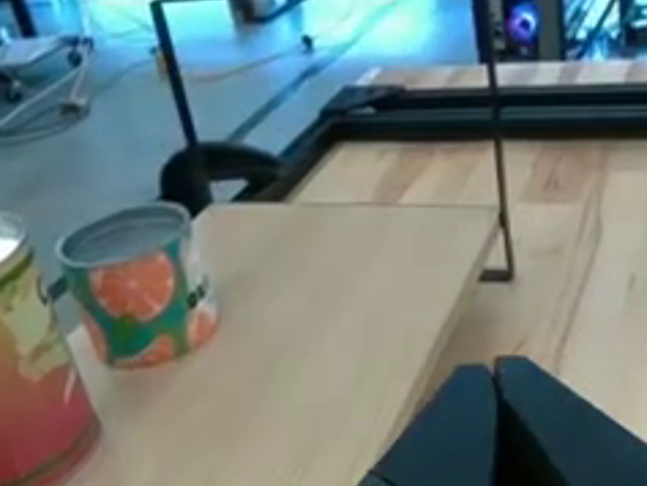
Q: the surface at (339, 118) or the surface at (17, 20) nearer to camera
A: the surface at (339, 118)
Q: Along the viewing direction, how far away is the surface at (402, 315), in metres? Roughly is fine.
A: about 0.44 m
Q: Next, the distance between the surface at (522, 282) and the surface at (208, 64). Answer in metres. Roughly is fine.
A: about 3.47 m
Q: Looking at this photo, what's the depth of the surface at (320, 50), in metres? Roughly is fine.
A: about 3.69 m
Q: How far away does the surface at (522, 282) sit from the point where this was shot, in metres? Roughly is fine.
A: about 0.52 m
Q: is the surface at (585, 342) closer than 0.2 m to the camera
A: no
